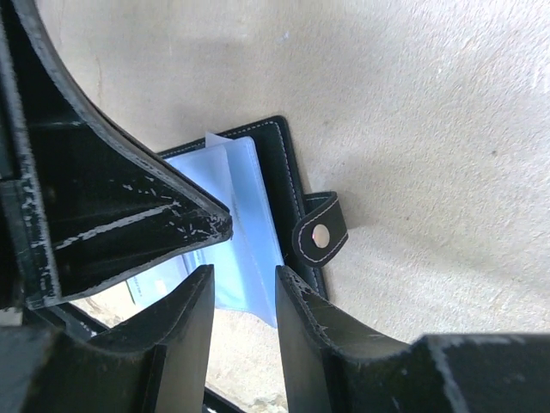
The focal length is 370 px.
Question: what is distance of the point at <247, 348> to the camera
A rough figure will do.
Answer: 9 in

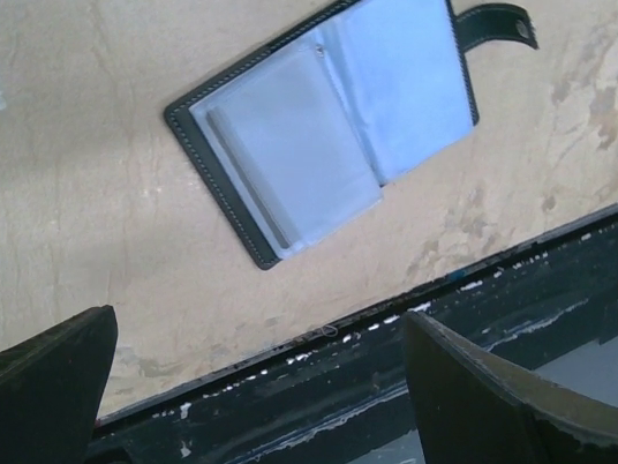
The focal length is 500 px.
Question: what is distance of the point at <91, 146> to the camera
A rough figure will do.
Answer: 8 in

